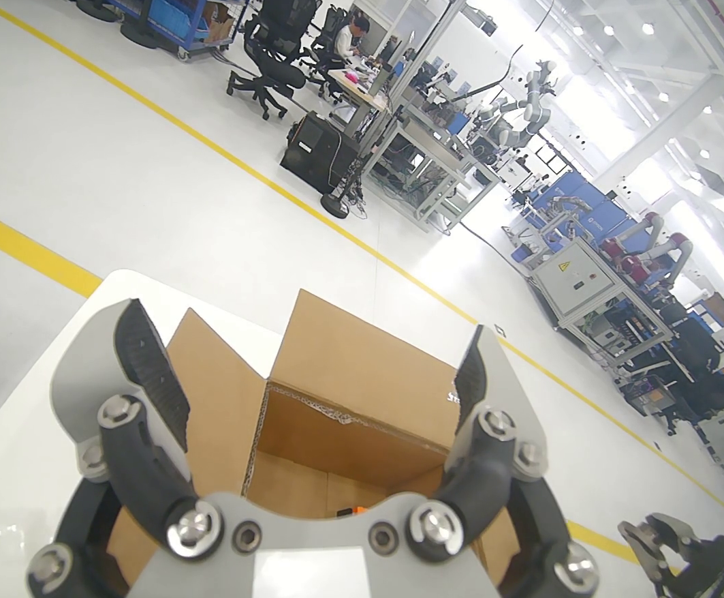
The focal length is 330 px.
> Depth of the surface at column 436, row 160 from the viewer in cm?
It's about 355cm away.
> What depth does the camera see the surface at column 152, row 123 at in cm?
The depth is 198cm.
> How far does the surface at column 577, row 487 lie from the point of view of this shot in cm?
Around 234cm.
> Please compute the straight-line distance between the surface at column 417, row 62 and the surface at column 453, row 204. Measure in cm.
Looks like 161cm.
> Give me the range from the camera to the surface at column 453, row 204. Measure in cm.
About 431cm from the camera.
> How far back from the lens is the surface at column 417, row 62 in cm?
It's roughly 347cm from the lens.
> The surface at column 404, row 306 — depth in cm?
Roughly 246cm.
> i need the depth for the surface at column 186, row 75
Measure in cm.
275cm or so.
